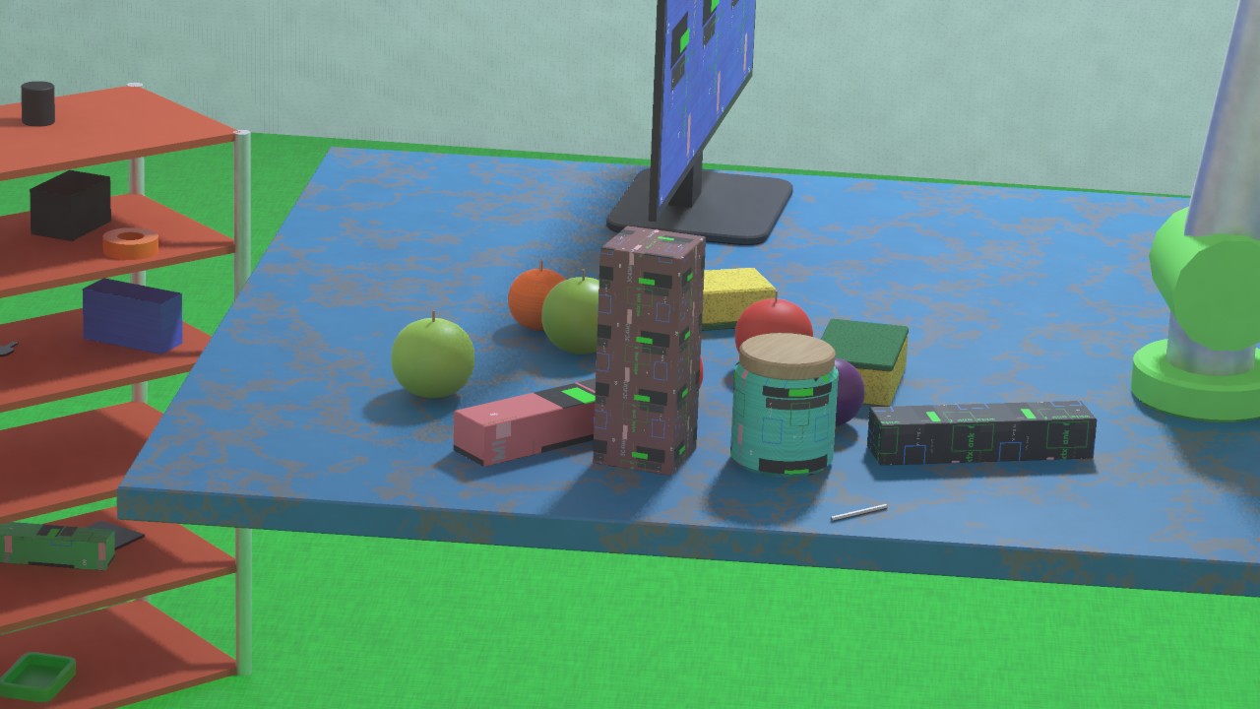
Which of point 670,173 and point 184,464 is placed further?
point 670,173

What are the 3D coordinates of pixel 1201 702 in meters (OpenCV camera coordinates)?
(0.726, 0.442, 4.252)

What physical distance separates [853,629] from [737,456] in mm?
1616

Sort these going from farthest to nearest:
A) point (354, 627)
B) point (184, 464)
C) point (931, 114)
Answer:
1. point (931, 114)
2. point (354, 627)
3. point (184, 464)

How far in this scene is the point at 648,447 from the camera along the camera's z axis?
2826 millimetres

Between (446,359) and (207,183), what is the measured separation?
3.33 meters

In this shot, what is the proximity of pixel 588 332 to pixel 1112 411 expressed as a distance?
482mm

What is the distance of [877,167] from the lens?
21.031ft

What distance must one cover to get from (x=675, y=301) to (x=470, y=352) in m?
0.26

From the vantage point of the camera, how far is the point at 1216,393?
2.98 meters

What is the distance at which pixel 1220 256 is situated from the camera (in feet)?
9.69

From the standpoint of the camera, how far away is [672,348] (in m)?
2.79

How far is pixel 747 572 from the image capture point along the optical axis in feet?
15.06

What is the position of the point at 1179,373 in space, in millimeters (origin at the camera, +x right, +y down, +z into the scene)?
(495, 17, 3011)

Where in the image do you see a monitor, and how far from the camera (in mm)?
(685, 123), 3364 mm

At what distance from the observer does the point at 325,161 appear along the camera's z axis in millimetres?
3661

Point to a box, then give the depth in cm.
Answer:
(980, 432), 287.4 cm

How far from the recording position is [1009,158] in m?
6.37

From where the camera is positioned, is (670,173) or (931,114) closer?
(670,173)
